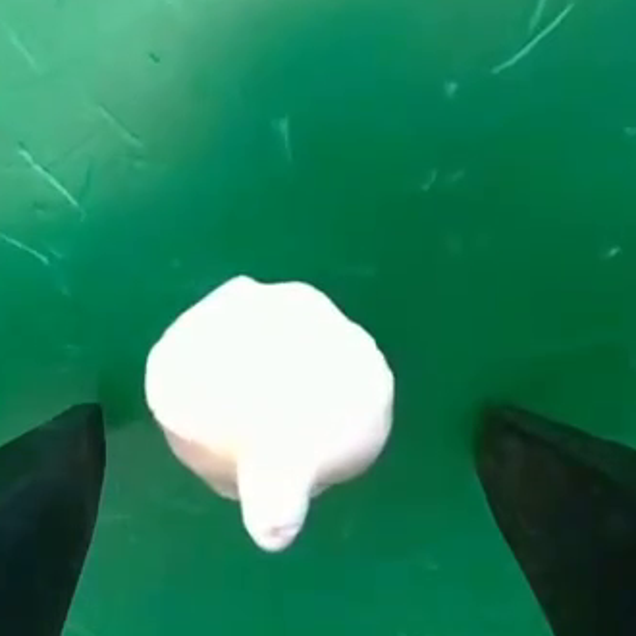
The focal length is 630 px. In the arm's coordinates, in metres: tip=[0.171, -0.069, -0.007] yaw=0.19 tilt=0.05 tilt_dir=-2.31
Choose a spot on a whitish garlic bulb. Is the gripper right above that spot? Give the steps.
Whitish garlic bulb: pixel (270, 401)
Where the gripper would land: (283, 421)
Gap right in the picture: about -0.004 m
Gap up in the picture: about 0.018 m
Picture right, in the arm's axes = (cos(yaw), sin(yaw)) = (cos(0.19), sin(0.19)) = (0.982, 0.189)
Picture up, in the arm's axes = (-sin(yaw), cos(yaw)) = (-0.189, 0.982)
Move = gap right * picture right + gap up * picture up = -0.004 * (0.982, 0.189) + 0.018 * (-0.189, 0.982) = (-0.007, 0.017) m
Goal = tip + move = (0.171, -0.069) + (-0.007, 0.017) = (0.164, -0.052) m
Distance to move = sqrt((-0.007)^2 + 0.017^2) = 0.018 m
Lined up (within 0.02 m)? 0.018 < 0.02, so yes
